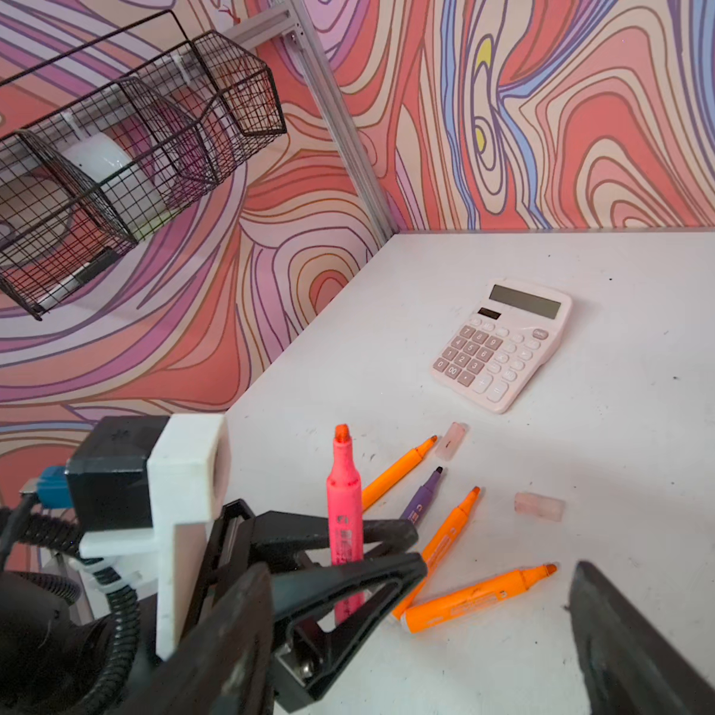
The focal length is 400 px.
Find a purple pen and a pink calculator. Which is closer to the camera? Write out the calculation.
Purple pen: pixel (423, 495), depth ≈ 37.1 cm
Pink calculator: pixel (506, 338), depth ≈ 45.2 cm
Compare the depths: 37.1 < 45.2
Answer: purple pen
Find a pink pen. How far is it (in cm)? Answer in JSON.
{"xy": [344, 482], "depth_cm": 17.0}
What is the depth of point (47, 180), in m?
0.467
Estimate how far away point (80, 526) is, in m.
0.141
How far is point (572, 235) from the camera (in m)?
0.579
